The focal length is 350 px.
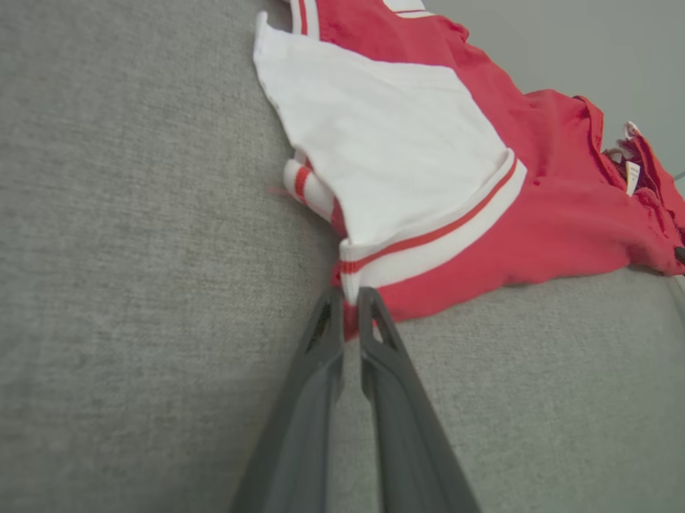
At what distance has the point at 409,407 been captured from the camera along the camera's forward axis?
64 millimetres

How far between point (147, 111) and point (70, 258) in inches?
2.09

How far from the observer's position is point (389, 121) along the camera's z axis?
0.518 ft

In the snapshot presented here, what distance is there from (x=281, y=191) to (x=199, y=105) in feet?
0.132

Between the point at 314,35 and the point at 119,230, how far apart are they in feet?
0.446

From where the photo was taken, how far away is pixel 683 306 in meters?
0.314

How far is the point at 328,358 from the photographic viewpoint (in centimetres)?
7.5

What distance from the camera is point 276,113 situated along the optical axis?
0.455 feet

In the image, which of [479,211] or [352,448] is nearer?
[352,448]

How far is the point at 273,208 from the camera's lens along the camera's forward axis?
0.117 metres

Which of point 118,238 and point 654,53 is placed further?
point 654,53

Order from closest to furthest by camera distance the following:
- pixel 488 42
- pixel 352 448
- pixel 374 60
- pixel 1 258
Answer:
pixel 1 258, pixel 352 448, pixel 374 60, pixel 488 42

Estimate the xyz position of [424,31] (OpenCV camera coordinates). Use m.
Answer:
(0.056, -0.154, 0.241)

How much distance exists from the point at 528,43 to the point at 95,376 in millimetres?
840

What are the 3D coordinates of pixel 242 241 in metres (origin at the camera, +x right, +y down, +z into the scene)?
(-0.030, -0.005, 0.106)

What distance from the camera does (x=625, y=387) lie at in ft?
0.610

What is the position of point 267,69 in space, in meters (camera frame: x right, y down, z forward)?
(-0.031, -0.077, 0.147)

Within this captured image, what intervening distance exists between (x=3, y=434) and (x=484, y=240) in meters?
0.164

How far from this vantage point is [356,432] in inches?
3.86

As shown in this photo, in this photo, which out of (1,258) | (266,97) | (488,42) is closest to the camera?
(1,258)

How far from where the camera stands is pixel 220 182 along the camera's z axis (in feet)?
0.364

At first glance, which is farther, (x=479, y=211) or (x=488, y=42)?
(x=488, y=42)

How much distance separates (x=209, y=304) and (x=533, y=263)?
153mm
